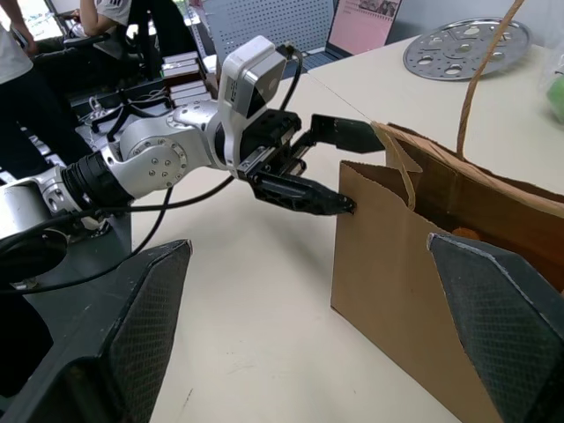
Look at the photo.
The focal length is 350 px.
further back: the point at (291, 343) or the point at (539, 41): the point at (539, 41)
dist the point at (357, 270) to the point at (241, 363): 12.9 centimeters
which nearer the point at (241, 363) vs the point at (349, 104): the point at (241, 363)
distance from camera to the point at (467, 23): 66.5 centimeters
